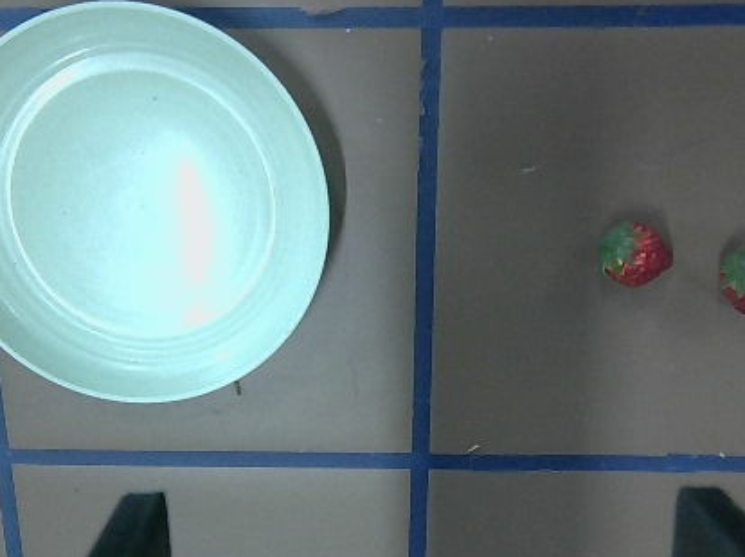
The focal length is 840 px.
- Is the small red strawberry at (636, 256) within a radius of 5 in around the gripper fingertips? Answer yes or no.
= no
